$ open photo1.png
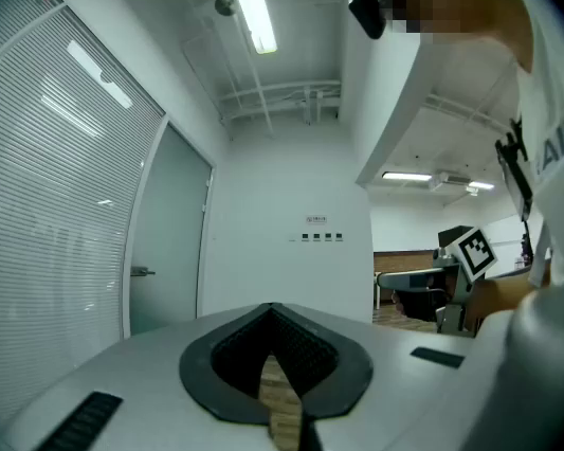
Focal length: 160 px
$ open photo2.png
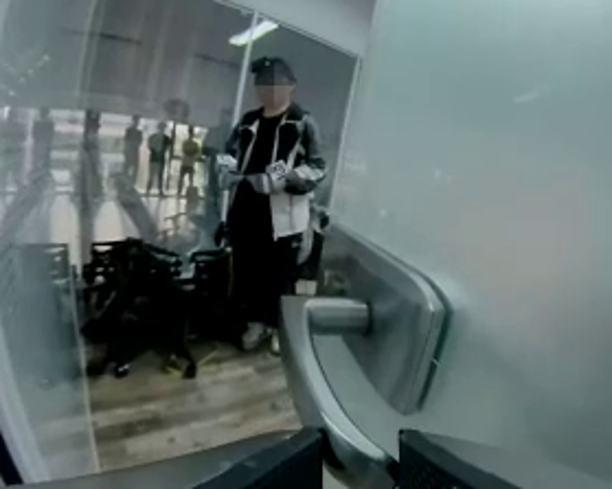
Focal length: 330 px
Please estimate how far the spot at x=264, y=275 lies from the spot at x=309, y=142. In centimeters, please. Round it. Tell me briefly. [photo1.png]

Around 188 centimetres.

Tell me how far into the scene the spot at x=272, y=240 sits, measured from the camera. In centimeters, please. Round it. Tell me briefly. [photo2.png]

Its depth is about 175 centimetres.

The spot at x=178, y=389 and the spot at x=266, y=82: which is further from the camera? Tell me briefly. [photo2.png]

The more distant is the spot at x=266, y=82.

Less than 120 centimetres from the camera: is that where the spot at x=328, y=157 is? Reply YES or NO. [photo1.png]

NO

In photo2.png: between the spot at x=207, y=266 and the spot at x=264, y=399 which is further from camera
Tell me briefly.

Farther: the spot at x=207, y=266

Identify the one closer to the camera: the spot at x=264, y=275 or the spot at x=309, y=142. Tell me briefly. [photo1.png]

The spot at x=264, y=275 sits closer.

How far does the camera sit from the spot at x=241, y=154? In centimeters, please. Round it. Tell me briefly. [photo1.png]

221 centimetres, roughly.

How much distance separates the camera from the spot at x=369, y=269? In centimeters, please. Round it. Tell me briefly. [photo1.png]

About 163 centimetres from the camera.

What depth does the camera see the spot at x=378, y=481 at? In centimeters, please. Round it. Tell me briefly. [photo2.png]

About 9 centimetres.

